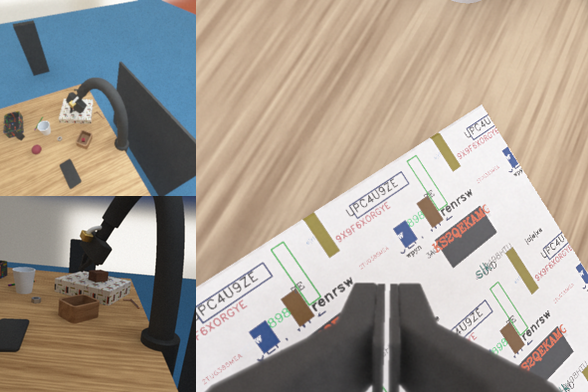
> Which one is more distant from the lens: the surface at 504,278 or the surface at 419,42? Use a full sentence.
Checking the surface at 504,278 against the surface at 419,42, the farther from the camera turns out to be the surface at 419,42.
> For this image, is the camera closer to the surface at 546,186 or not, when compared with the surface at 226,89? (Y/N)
N.
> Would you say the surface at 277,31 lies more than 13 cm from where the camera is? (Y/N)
Y.
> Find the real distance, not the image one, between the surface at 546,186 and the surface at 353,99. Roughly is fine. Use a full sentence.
The straight-line distance between the surface at 546,186 and the surface at 353,99 is 11 cm.
